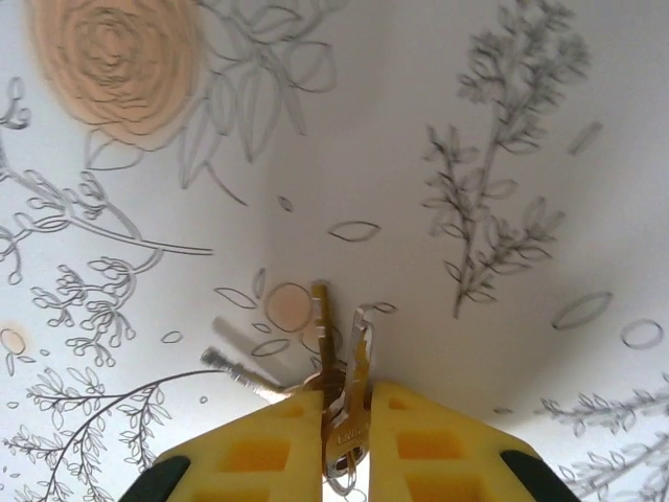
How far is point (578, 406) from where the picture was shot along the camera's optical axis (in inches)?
3.24

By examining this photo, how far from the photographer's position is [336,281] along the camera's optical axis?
0.285 ft

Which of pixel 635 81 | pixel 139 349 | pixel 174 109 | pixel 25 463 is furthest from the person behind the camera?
pixel 25 463

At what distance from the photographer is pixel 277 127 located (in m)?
0.078

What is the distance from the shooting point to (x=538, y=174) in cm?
6.9

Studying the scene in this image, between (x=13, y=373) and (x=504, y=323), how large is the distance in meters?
0.147

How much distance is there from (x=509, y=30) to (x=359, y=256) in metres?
0.047

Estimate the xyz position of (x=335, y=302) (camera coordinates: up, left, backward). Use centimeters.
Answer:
(-1.1, 0.1, -8.9)

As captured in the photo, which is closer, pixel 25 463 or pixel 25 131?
pixel 25 131

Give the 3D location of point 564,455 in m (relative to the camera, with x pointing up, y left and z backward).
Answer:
(-0.044, -0.049, -0.087)

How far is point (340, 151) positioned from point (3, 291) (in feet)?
0.355

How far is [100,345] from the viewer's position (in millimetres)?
113

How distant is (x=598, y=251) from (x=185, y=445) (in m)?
0.078

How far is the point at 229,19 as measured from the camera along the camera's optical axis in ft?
0.241

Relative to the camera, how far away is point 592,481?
0.088 meters

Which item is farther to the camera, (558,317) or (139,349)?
(139,349)

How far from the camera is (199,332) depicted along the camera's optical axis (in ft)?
0.334

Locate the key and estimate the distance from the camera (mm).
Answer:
(358, 350), 90 mm
